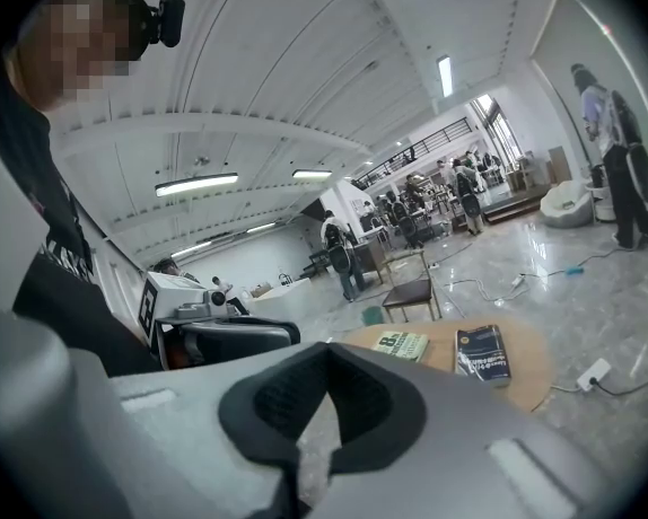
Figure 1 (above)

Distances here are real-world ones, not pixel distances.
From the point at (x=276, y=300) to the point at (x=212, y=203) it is 2.5 m.
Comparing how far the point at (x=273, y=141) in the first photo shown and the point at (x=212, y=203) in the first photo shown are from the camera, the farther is the point at (x=212, y=203) in the first photo shown.
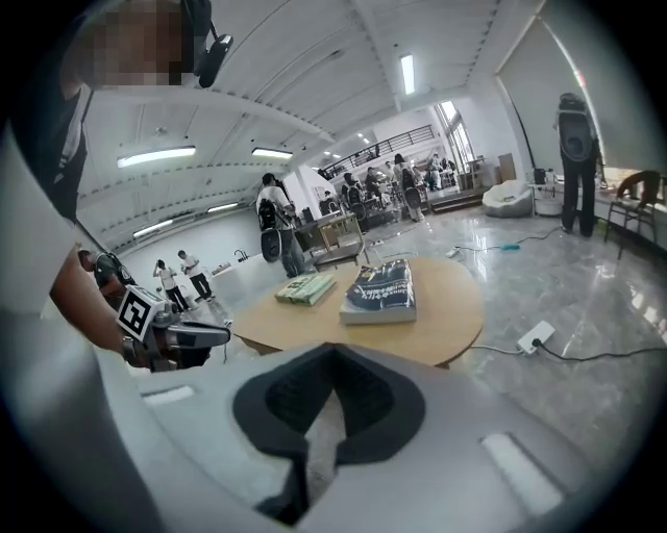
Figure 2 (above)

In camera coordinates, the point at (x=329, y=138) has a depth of 3.5 m.
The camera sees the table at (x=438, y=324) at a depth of 0.3 m.
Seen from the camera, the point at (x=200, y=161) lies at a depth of 2.3 m.
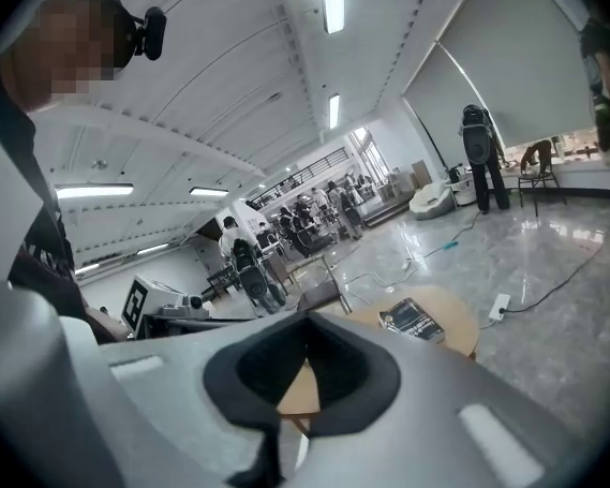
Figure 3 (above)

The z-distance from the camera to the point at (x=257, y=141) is 2.9 m.
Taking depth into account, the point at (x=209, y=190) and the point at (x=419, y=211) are 4.3 m apart.
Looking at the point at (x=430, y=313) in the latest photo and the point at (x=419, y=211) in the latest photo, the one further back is the point at (x=419, y=211) in the latest photo.
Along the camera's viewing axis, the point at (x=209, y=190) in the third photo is 3.1 m out.
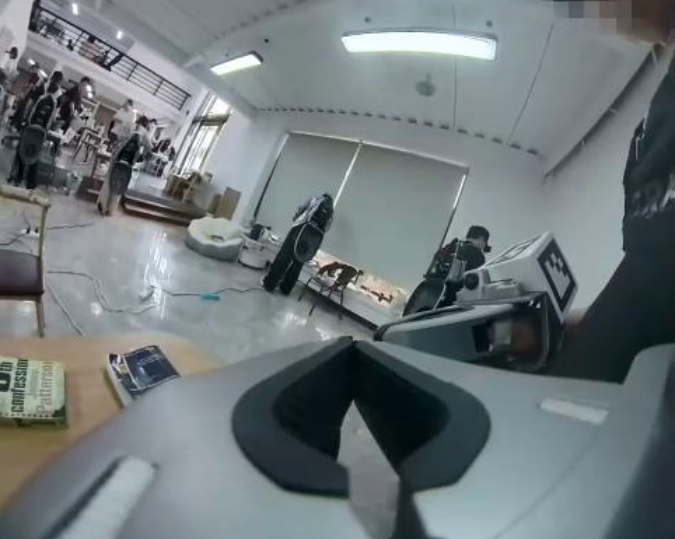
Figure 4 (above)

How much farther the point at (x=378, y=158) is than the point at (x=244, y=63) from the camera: 1.2 m.
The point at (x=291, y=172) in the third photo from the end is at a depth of 4.7 m.
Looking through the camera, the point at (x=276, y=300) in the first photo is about 3.0 m away.
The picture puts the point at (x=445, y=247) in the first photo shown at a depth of 2.9 m.
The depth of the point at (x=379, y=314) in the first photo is 1.5 m.
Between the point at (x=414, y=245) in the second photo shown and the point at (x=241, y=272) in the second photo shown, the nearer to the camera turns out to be the point at (x=414, y=245) in the second photo shown.
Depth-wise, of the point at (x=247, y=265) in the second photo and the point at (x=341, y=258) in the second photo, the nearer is the point at (x=341, y=258) in the second photo.
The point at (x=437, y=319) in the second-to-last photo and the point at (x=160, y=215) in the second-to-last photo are 5.0 m apart.
